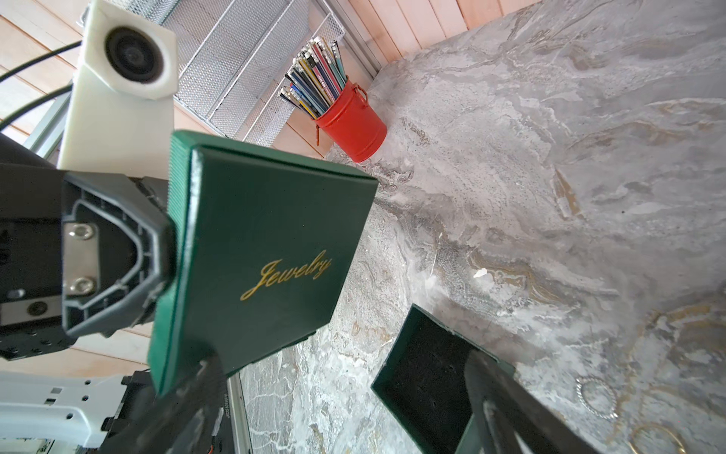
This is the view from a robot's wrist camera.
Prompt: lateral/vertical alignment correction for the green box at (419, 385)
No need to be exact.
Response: That's 0.06 metres right and 0.12 metres down.

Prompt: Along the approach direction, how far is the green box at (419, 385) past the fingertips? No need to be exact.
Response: 0.07 metres along the approach axis.

